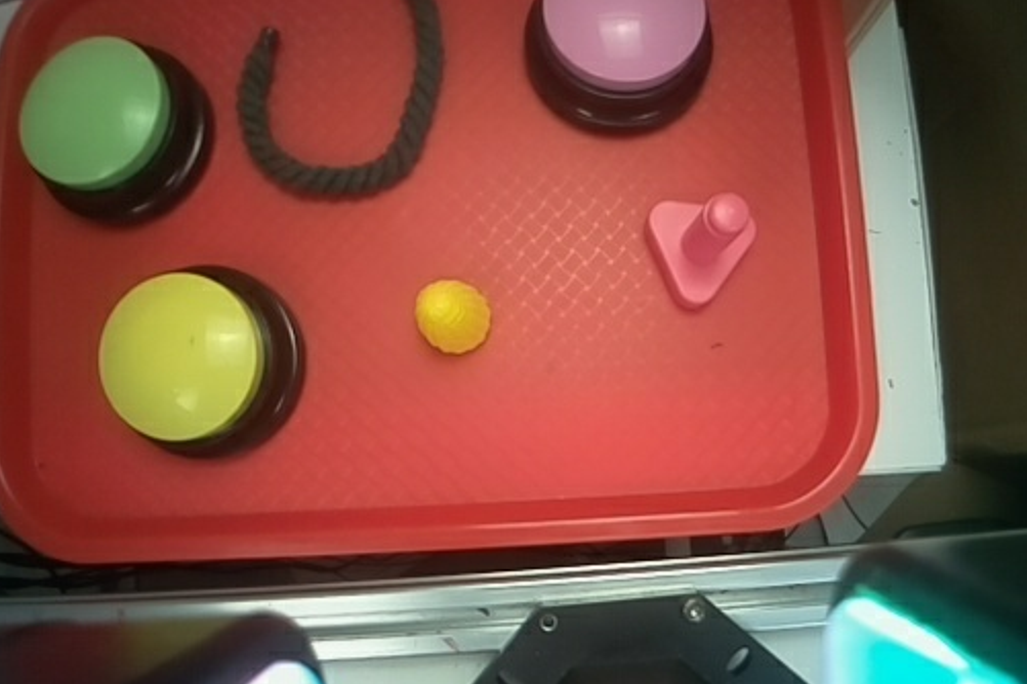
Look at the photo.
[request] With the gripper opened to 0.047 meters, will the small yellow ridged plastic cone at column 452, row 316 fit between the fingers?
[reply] Yes
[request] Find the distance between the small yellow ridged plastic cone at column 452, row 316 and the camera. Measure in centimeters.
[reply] 28.1 centimeters
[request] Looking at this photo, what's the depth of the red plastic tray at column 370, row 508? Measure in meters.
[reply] 0.298 meters
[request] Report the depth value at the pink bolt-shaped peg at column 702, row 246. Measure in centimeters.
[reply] 28.2 centimeters
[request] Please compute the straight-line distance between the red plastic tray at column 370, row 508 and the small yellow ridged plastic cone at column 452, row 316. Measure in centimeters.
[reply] 9.3 centimeters
